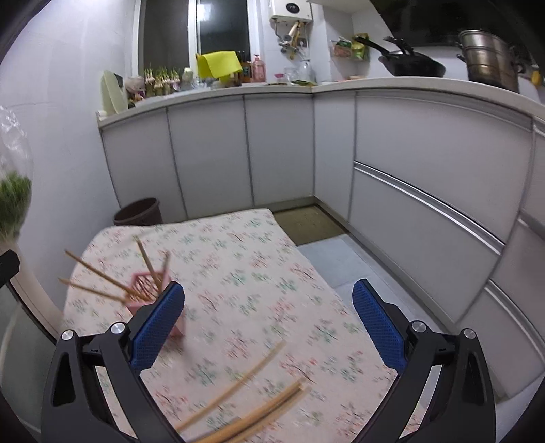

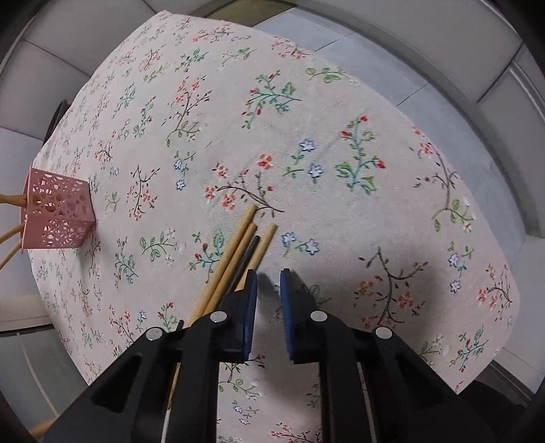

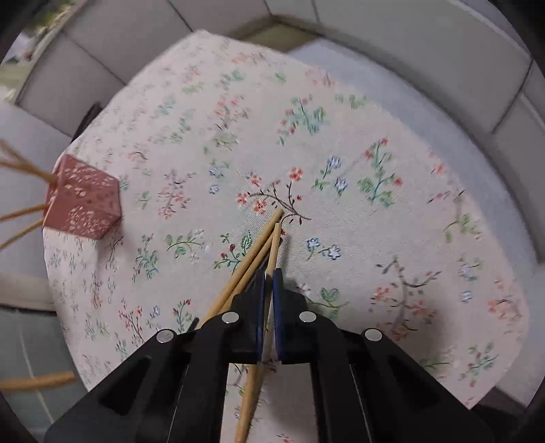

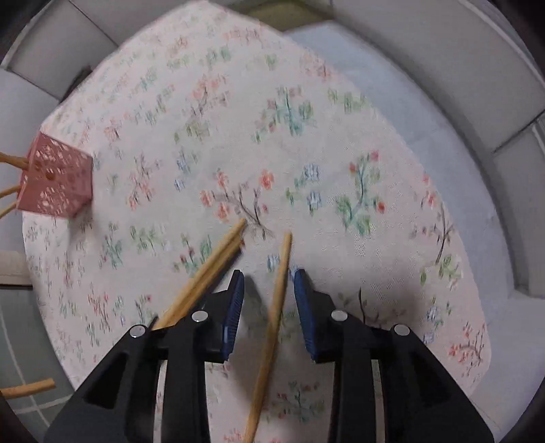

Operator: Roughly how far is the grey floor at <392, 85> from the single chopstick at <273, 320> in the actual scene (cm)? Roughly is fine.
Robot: 68 centimetres
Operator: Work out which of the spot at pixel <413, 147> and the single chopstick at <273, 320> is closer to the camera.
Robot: the single chopstick at <273, 320>
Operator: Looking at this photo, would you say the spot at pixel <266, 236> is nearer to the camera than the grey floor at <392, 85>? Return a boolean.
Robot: true
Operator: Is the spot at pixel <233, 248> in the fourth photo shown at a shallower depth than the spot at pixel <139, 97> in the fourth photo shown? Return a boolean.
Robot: true
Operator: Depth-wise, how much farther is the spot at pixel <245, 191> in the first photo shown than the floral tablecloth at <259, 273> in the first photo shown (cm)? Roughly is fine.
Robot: 75 centimetres
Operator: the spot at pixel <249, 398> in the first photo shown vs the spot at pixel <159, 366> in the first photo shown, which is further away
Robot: the spot at pixel <159, 366> in the first photo shown
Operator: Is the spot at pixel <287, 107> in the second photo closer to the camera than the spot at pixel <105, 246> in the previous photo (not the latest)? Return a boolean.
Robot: true
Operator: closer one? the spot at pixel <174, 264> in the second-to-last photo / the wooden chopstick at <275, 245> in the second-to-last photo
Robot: the wooden chopstick at <275, 245> in the second-to-last photo
